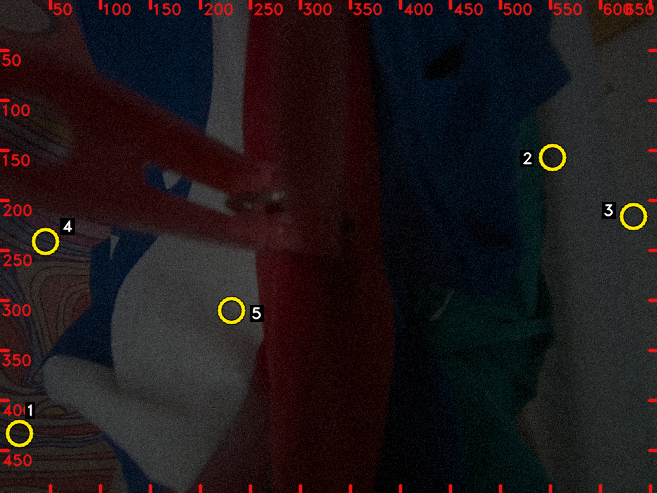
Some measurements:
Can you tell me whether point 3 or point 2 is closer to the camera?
Going with point 2.
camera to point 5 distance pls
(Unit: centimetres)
That's 10.6 centimeters.
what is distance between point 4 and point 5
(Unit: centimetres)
Roughly 59.9 centimeters in a straight line.
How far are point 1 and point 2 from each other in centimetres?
Best guess: 80.4 centimeters.
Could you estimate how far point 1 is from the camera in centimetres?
It's about 47.1 centimeters away.
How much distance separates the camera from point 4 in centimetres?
Maybe 47.4 centimeters.
